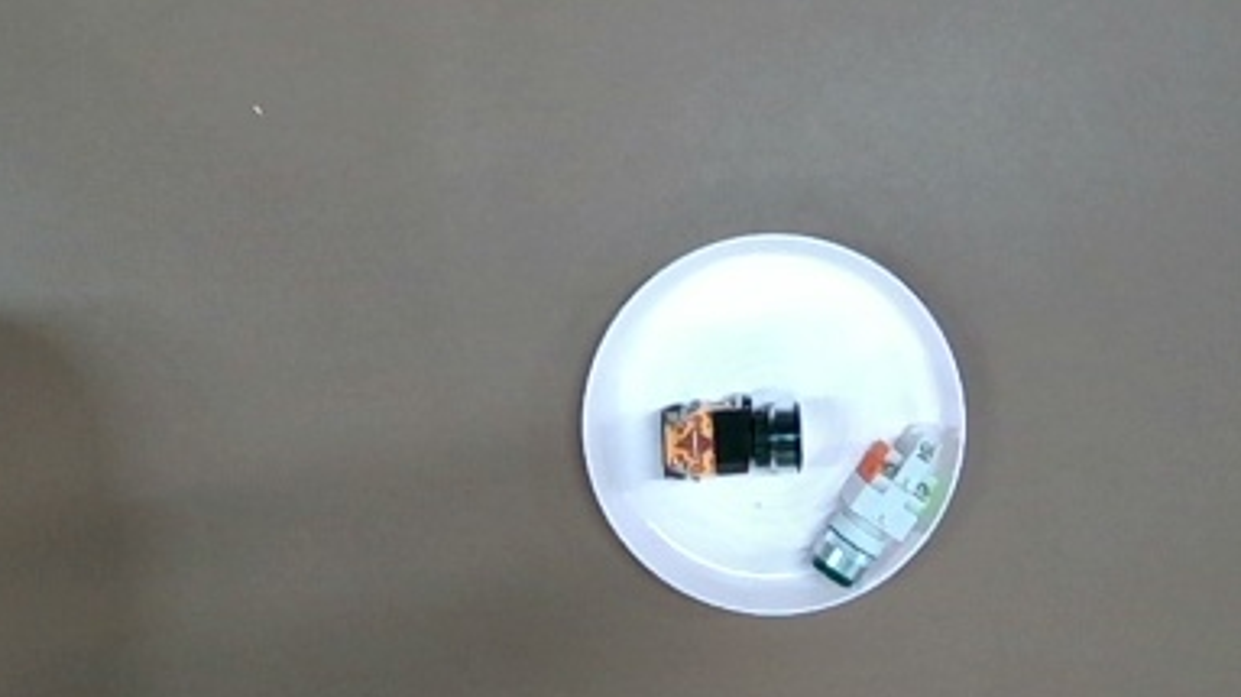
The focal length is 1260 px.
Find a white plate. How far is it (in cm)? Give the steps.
Position in the image: (798, 316)
Edge pixels: (698, 599), (841, 248)
Apparent size = sqrt((841 - 698)^2 + (599 - 248)^2) = 379 px
Physical size ≈ 18.5 cm
Distance from the camera = focal length * physical size / apparent size = 1260 * 18.5 / 379 = 61.5 cm
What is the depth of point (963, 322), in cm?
62.0
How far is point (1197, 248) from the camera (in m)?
0.616
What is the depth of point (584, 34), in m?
0.618
